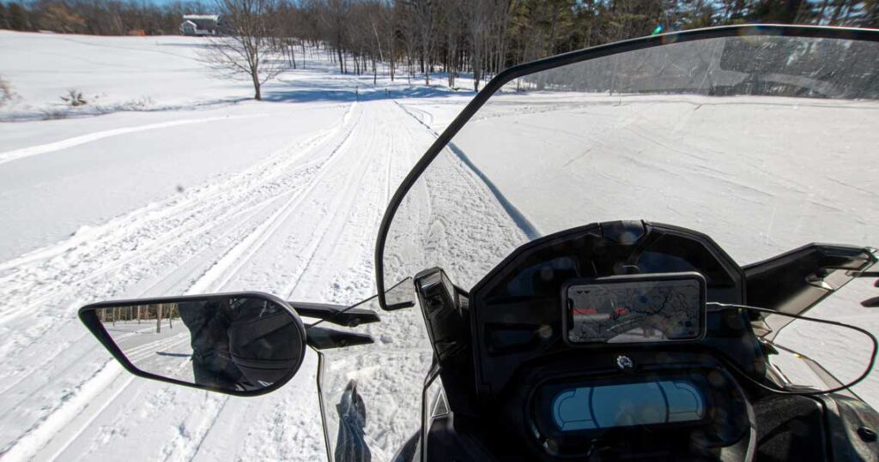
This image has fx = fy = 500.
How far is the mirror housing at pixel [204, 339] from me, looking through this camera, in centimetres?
50.1
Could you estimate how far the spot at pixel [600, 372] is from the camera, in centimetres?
44.2
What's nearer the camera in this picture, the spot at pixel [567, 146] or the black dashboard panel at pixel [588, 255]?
black dashboard panel at pixel [588, 255]
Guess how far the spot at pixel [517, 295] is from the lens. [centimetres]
48.5
